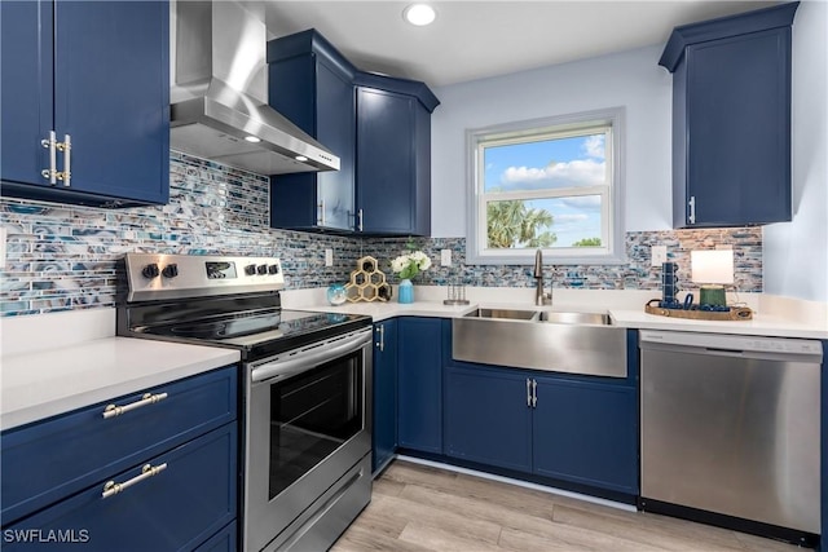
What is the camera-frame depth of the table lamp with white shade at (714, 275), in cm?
207.2
